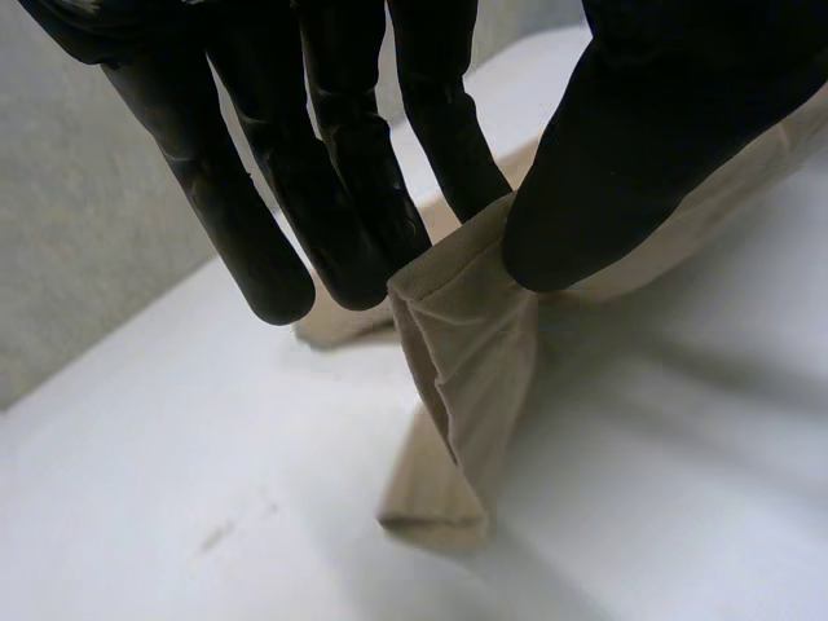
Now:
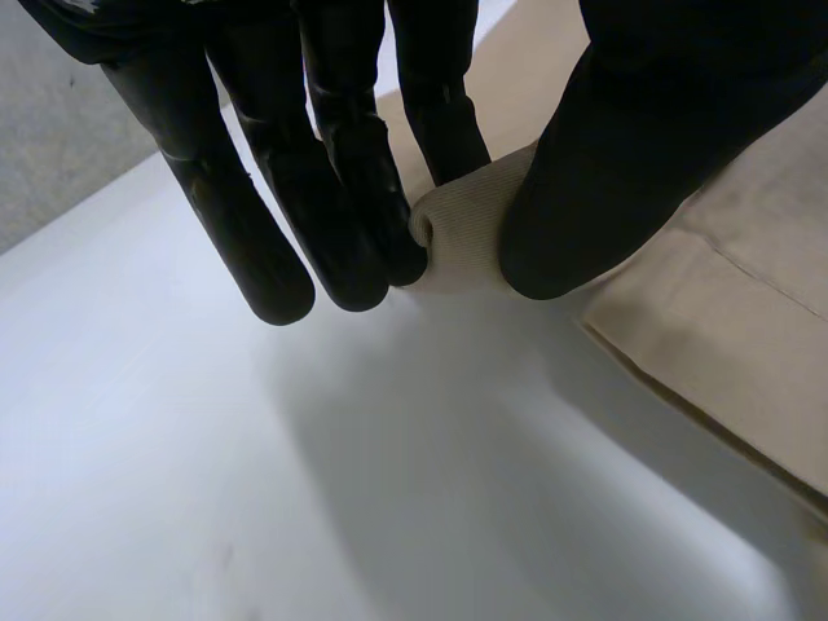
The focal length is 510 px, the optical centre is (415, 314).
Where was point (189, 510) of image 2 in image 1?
[243, 479]
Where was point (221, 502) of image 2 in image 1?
[258, 474]
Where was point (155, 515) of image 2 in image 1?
[227, 484]
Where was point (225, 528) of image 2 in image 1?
[261, 483]
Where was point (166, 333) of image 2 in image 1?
[219, 400]
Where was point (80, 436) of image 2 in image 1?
[179, 457]
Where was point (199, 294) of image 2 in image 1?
[236, 378]
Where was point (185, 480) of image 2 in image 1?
[240, 468]
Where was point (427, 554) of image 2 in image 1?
[342, 478]
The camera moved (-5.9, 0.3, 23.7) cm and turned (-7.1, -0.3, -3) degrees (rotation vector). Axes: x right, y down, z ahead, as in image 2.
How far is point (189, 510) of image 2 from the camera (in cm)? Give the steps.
Match in image 1: (243, 479)
Lens distortion: small
Without the rotation = (243, 479) rotated by (7.1, 0.3, 3) degrees = (245, 403)
Shift in y = 403 - 510 = -107 px
Pixels from centre = 403 - 314 = 89 px
Depth = (focal length · move down - pixels from centre · move ahead) / shift = (510 · 0.3 - 89 · 23.7) / (-107) = (153 - 2109.3) / (-107) = -1956.3 / (-107) = 18.3 cm
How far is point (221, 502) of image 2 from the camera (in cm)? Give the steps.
Match in image 1: (258, 474)
Lens distortion: small
Without the rotation = (258, 474) rotated by (7.1, 0.3, 3) degrees = (259, 399)
Shift in y = 399 - 502 = -103 px
Pixels from centre = 399 - 314 = 85 px
Depth = (focal length · move down - pixels from centre · move ahead) / shift = (510 · 0.3 - 85 · 23.7) / (-103) = (153 - 2014.5) / (-103) = -1861.5 / (-103) = 18.1 cm
